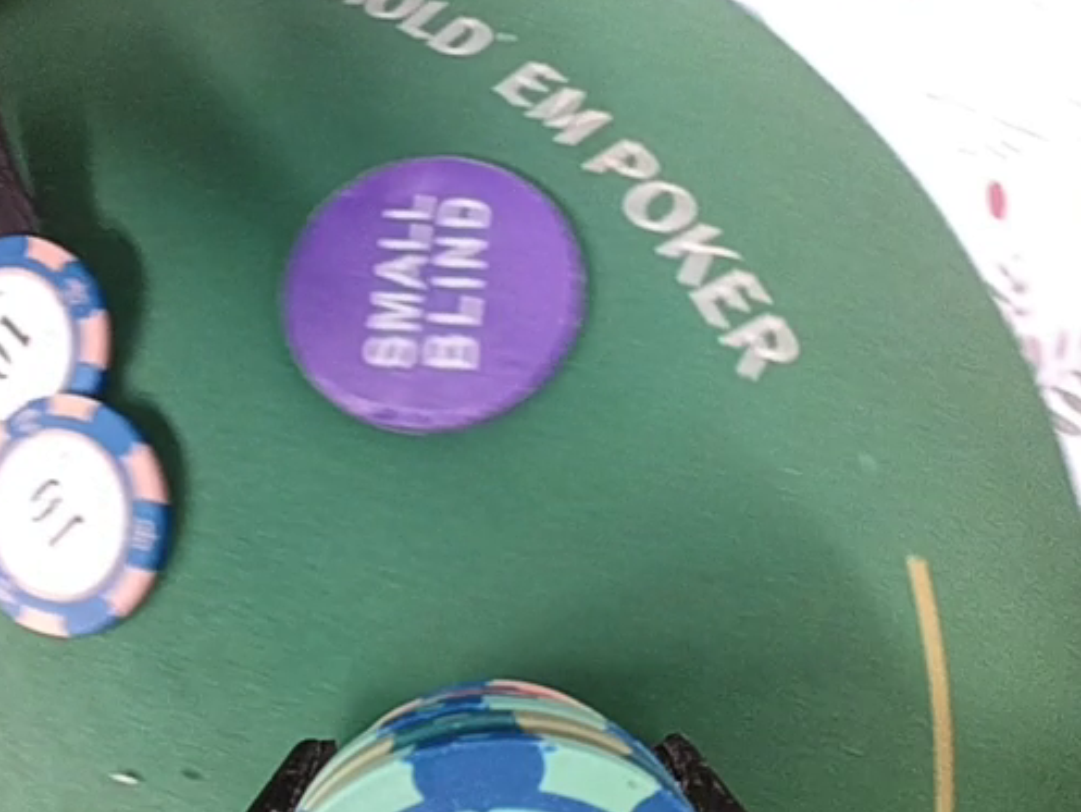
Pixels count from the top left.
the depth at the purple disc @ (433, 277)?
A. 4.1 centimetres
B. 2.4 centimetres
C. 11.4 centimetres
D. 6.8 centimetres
C. 11.4 centimetres
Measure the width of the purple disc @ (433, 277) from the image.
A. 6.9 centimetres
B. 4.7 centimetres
B. 4.7 centimetres
